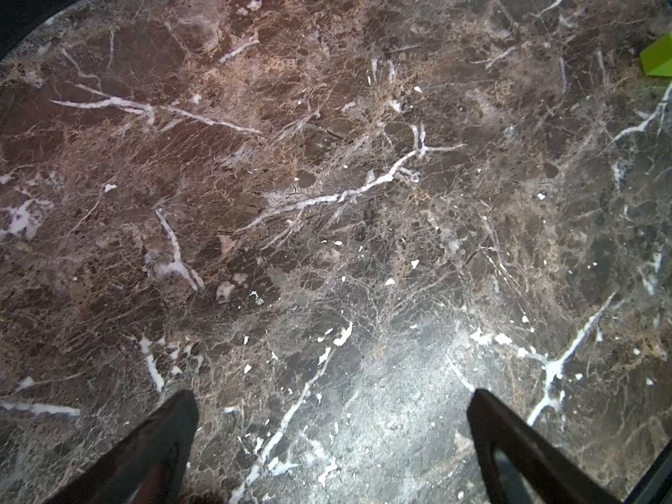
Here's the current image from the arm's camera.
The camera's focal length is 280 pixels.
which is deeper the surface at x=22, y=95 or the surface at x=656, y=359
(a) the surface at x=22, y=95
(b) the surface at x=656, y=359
(b)

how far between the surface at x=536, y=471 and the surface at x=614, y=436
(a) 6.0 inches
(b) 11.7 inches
(b)

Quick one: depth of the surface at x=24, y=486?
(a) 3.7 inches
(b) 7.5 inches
(b)

